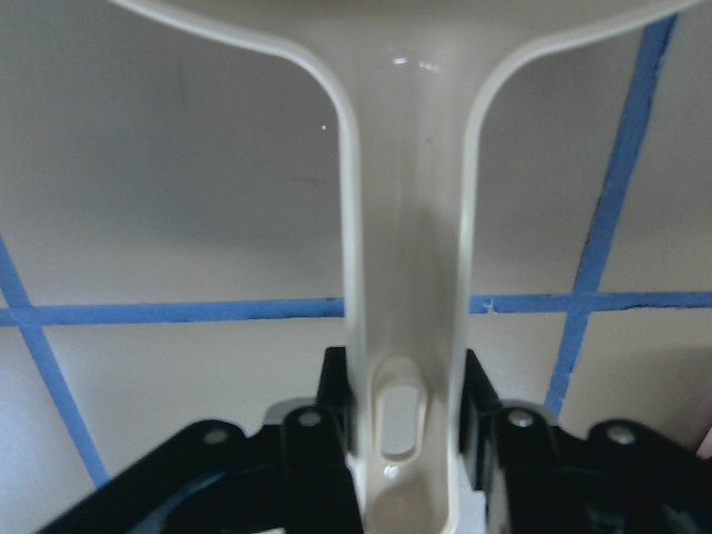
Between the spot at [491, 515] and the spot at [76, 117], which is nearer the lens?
The spot at [491, 515].
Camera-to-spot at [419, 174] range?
15.6 centimetres.
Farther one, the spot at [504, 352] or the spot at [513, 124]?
The spot at [504, 352].
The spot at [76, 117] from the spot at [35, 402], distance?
13.7 centimetres.
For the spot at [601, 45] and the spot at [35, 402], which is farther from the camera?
The spot at [35, 402].
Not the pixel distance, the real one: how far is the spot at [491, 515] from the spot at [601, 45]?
14.8 centimetres.
